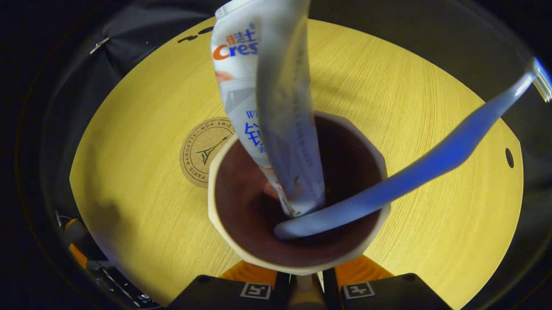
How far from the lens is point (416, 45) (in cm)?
20.6

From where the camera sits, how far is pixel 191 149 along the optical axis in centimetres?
20.2

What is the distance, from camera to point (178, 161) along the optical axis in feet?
0.653

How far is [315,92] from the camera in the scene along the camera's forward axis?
211 mm

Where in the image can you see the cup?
[243, 200]

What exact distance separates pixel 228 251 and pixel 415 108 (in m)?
0.310

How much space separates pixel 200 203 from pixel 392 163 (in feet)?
0.708

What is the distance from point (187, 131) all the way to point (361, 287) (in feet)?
0.807

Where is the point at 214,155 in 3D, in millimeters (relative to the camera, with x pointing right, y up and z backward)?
(-70, 0, -195)

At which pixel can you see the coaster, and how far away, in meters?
[207,151], 0.198 meters

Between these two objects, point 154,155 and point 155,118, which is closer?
point 154,155

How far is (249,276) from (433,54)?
1.545 feet

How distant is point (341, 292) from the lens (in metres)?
0.056

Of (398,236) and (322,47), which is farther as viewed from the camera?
(322,47)

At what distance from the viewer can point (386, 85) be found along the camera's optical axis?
0.205 metres

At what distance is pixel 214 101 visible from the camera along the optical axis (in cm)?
22.6

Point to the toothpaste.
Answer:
(264, 96)

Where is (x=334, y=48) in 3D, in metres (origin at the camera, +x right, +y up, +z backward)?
(0.092, 0.215, -0.248)

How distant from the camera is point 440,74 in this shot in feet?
0.685

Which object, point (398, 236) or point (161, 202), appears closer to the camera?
point (398, 236)
